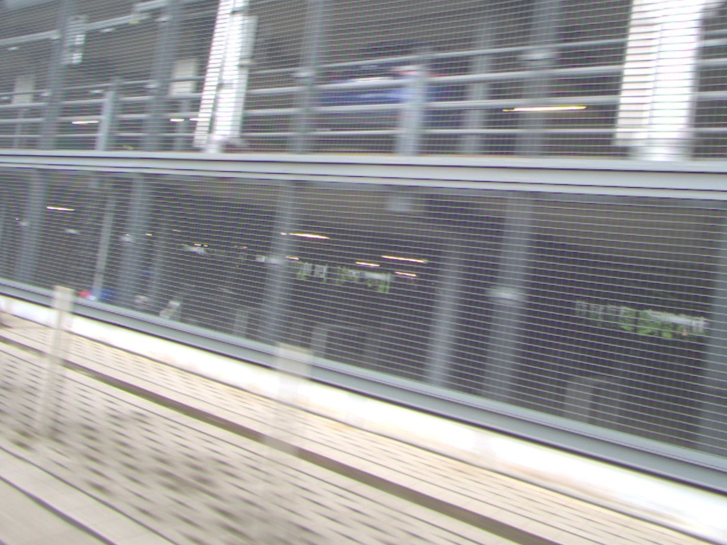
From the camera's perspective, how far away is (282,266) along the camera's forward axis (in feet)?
19.9

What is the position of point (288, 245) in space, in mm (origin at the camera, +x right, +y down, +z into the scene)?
(-713, -263, 6113)

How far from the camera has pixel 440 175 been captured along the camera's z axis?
16.3 feet

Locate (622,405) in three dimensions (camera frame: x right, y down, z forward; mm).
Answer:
(4373, 2179, 9802)

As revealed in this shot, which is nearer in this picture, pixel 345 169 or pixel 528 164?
pixel 528 164

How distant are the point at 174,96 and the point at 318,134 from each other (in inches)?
103

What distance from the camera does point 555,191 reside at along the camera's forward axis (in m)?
4.32

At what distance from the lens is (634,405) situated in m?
8.87

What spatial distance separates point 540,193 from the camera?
14.4 ft

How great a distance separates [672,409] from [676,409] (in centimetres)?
8

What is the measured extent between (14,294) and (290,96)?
17.9 feet

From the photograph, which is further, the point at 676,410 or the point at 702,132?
the point at 676,410

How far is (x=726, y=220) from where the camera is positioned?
4037mm

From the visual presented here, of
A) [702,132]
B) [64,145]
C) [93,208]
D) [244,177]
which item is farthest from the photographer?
[64,145]

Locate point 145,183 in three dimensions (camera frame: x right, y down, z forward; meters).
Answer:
(-2.57, -1.03, 7.63)

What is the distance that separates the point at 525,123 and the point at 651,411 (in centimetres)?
704

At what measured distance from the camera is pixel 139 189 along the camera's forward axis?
765 cm

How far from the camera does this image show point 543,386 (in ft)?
35.9

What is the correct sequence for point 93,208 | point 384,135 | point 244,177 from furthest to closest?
point 93,208 → point 244,177 → point 384,135

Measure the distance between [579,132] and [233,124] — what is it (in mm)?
3984

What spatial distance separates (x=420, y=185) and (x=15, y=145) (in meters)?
7.20

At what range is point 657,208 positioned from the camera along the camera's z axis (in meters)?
3.94

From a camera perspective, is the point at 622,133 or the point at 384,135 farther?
the point at 384,135
